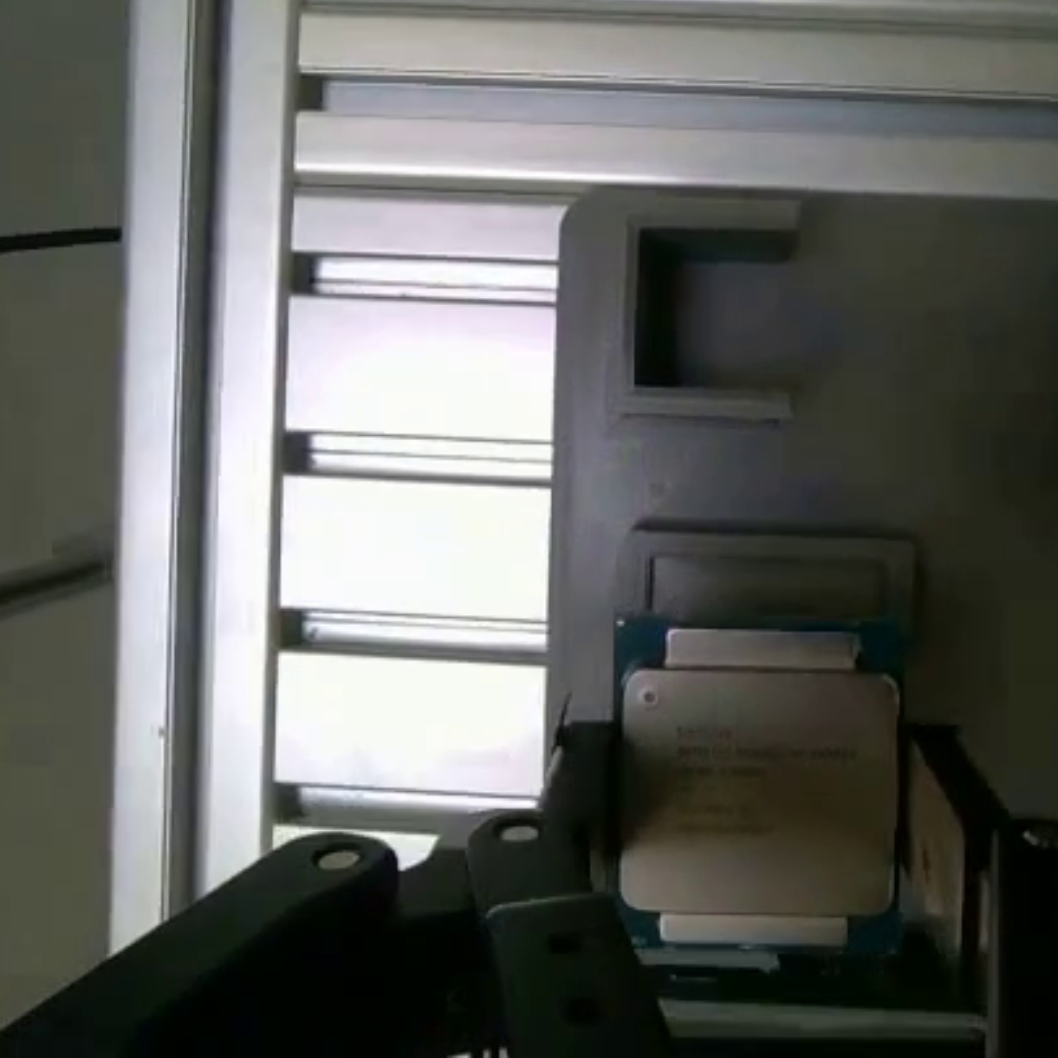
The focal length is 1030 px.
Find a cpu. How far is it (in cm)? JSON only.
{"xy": [760, 809], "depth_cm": 15.7}
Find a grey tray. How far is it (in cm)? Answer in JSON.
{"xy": [1015, 458], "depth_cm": 21.7}
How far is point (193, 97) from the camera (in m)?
0.225
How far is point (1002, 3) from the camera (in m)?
0.220
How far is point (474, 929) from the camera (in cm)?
10.4
